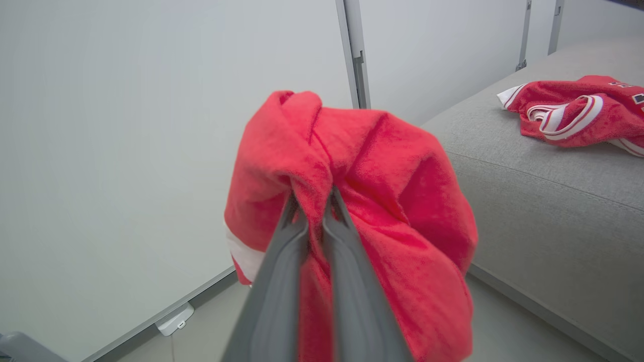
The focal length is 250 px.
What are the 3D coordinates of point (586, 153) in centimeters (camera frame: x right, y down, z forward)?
(37.7, -2.8, 33.3)

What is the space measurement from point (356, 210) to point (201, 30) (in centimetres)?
55.9

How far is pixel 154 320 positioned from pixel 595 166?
0.96 metres

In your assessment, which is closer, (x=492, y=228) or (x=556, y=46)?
(x=492, y=228)

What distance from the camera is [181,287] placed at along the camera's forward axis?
25.19 inches

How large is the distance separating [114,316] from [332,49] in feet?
2.85

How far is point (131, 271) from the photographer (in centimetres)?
55.6

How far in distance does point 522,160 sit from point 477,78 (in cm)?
92.2

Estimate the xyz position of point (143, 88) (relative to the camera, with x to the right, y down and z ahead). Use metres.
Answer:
(-0.346, -0.164, 0.464)

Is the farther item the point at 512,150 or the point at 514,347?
the point at 514,347

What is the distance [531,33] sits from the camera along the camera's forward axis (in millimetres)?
1132

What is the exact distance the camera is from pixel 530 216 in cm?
35.9

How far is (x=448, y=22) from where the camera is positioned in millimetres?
876

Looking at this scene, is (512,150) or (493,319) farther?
(493,319)

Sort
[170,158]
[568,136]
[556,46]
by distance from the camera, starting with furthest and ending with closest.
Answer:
[556,46], [170,158], [568,136]

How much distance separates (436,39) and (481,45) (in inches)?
13.06

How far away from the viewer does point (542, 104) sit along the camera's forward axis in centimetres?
40.7

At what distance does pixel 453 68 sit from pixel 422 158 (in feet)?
3.58

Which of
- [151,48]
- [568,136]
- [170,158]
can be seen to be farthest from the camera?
[170,158]

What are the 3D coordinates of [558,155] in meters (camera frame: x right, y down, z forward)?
(0.351, -0.027, 0.353)

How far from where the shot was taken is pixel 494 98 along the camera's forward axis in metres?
0.55

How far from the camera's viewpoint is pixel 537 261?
0.37 m

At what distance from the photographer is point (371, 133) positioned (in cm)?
10.2
